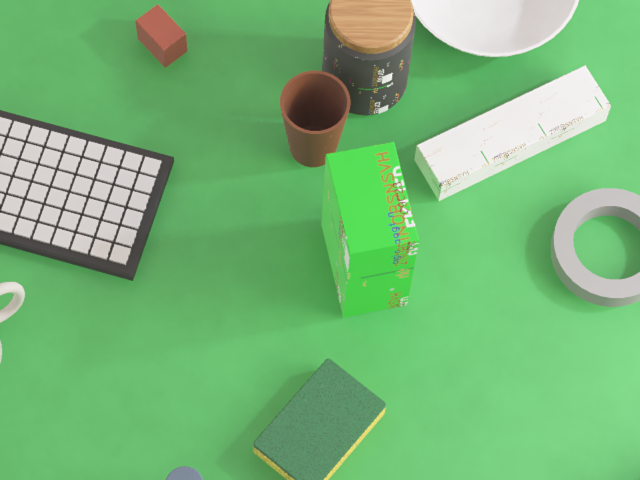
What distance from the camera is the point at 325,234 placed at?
1.908 m

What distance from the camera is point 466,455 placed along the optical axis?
72.63 inches

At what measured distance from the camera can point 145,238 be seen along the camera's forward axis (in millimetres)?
1905

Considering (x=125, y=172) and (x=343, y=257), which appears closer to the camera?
(x=343, y=257)

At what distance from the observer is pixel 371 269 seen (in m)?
1.790

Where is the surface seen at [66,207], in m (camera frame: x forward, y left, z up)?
(1.910, 0.241, 0.031)

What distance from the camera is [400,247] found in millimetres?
1755

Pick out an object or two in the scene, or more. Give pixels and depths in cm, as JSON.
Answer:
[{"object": "sponge", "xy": [319, 425], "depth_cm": 182.5}]

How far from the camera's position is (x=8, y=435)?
1841 millimetres

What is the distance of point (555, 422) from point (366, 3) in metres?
0.426

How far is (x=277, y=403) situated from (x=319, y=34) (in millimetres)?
388

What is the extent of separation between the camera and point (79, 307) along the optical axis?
1890 mm

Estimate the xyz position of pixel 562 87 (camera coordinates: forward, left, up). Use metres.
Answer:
(1.952, -0.236, 0.148)

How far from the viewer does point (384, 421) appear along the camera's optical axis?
6.087 feet

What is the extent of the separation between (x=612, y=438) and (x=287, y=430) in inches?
11.88

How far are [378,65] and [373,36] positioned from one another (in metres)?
0.035
